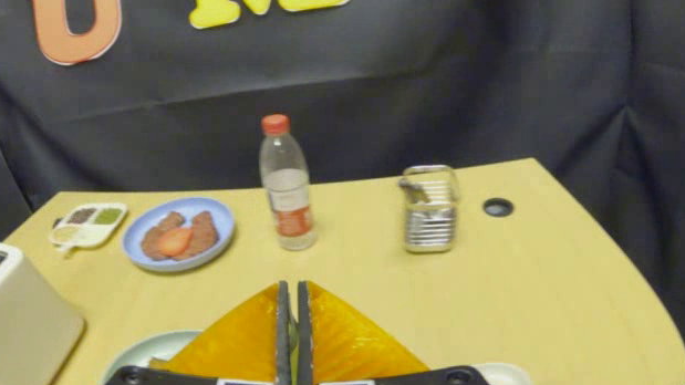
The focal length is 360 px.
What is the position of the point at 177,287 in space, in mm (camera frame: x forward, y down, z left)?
(489, 177, 243)

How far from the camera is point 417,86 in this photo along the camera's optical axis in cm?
76.5

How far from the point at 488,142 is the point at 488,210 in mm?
349

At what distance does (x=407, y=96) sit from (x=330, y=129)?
0.20 meters

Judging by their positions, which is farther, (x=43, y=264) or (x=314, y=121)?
(x=314, y=121)

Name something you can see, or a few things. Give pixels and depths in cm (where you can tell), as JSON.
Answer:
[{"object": "small divided white tray", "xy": [87, 224], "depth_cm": 61.1}, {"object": "wooden table", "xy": [557, 301], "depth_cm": 38.4}, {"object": "red cap", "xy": [276, 126], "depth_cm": 45.4}, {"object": "shiny metal container", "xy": [429, 209], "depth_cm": 51.3}, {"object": "cream toaster", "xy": [1, 329]}, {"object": "white plate", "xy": [146, 353], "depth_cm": 35.4}]

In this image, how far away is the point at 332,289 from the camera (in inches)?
18.89

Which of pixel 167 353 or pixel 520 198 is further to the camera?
pixel 520 198

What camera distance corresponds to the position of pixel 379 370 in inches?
3.60

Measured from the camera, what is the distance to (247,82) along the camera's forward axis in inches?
29.36

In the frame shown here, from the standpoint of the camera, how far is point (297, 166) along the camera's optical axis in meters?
0.49

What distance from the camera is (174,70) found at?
717 millimetres

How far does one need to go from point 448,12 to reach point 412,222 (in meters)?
0.53

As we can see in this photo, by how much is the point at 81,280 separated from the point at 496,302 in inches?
25.45

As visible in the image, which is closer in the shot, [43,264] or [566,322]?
[566,322]

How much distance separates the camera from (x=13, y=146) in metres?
0.73

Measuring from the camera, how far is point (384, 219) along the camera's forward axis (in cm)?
60.8

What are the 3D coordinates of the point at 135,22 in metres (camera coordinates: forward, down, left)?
(0.641, -0.442, 0.486)
